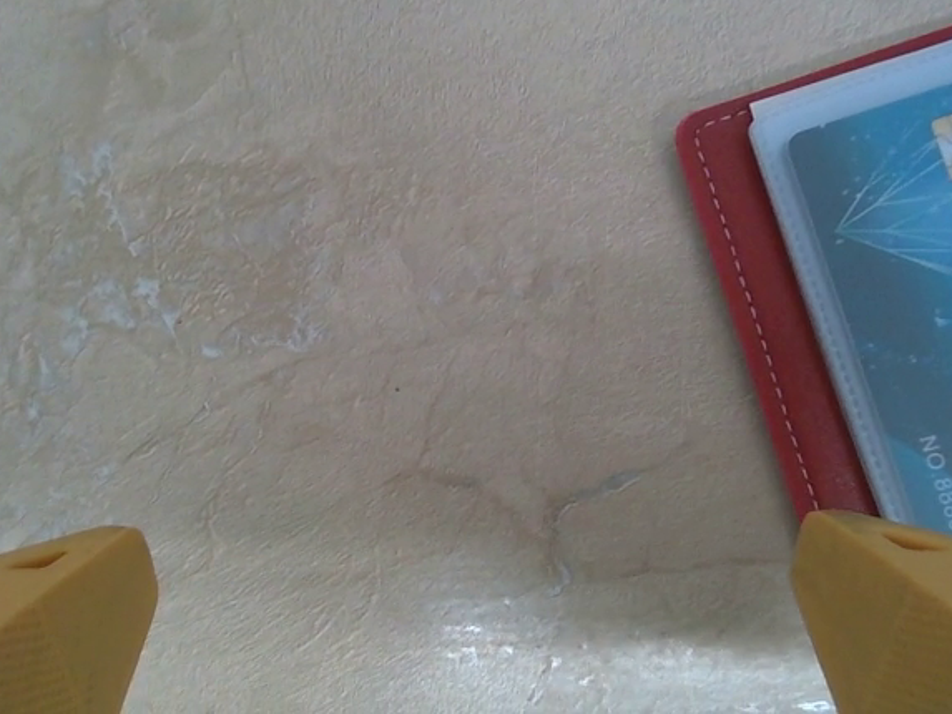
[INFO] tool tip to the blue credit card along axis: 39 mm
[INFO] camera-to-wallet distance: 115 mm
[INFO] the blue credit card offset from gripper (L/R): 73 mm to the right
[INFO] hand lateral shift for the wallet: 63 mm to the right
